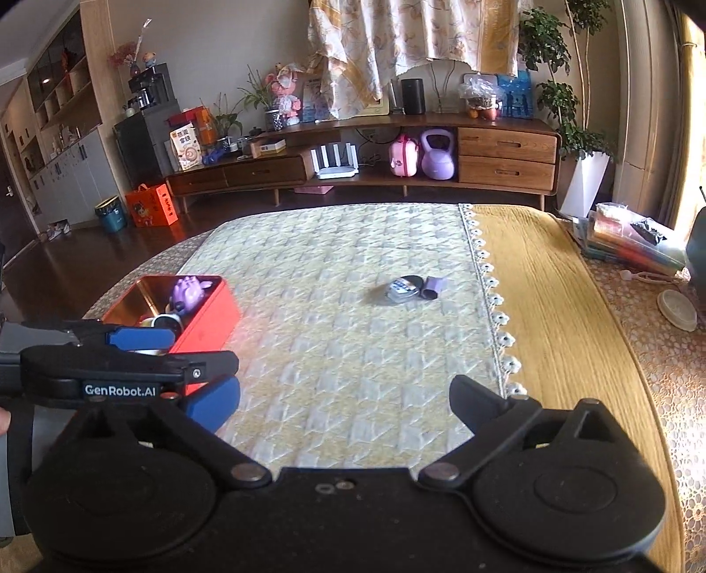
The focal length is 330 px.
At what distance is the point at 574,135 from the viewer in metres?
1.137

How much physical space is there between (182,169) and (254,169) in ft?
2.155

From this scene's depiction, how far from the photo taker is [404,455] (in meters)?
0.255

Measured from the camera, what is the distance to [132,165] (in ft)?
6.870

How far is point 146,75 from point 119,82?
1.718ft

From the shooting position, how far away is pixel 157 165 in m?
2.009

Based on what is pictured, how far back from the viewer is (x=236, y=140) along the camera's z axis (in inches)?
79.56

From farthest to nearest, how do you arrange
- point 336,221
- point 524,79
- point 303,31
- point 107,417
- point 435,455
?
1. point 303,31
2. point 524,79
3. point 336,221
4. point 435,455
5. point 107,417

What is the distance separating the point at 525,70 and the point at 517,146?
473 mm

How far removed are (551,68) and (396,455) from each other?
5.979 ft

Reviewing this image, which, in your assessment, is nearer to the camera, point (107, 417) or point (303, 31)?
point (107, 417)

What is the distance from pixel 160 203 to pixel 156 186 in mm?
143

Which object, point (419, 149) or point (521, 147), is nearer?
point (521, 147)

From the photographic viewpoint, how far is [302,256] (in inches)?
20.94

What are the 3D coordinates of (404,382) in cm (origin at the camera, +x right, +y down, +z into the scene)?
(5.8, 8.1, 31.5)

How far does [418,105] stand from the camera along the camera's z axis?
1.546 metres

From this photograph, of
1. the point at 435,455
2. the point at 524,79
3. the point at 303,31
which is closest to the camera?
the point at 435,455

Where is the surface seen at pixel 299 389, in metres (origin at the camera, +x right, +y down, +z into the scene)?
(-0.048, 0.091, 0.327)

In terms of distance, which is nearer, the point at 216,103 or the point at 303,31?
the point at 303,31

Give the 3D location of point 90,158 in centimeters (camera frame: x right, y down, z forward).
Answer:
(-238.8, -132.9, 215.1)

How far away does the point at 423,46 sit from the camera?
4.191 feet

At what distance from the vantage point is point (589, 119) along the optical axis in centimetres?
113.9

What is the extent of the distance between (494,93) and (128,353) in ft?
5.780
